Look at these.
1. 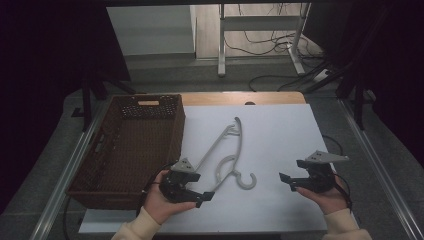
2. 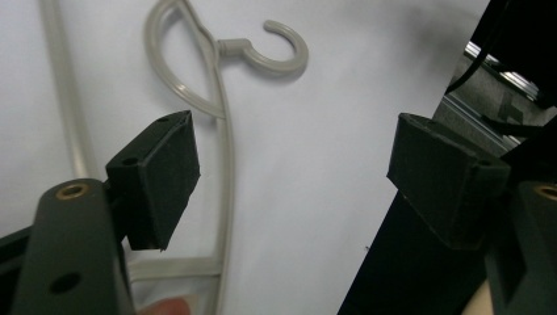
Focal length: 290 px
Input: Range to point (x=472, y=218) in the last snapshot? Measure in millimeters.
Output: 79 millimetres
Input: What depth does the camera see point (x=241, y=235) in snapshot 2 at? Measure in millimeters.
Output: 189 millimetres
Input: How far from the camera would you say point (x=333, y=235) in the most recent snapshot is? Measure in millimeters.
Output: 206 millimetres
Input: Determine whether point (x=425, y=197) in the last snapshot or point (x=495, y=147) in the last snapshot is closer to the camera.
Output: point (x=425, y=197) in the last snapshot
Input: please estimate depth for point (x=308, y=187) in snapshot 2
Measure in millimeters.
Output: 215 millimetres
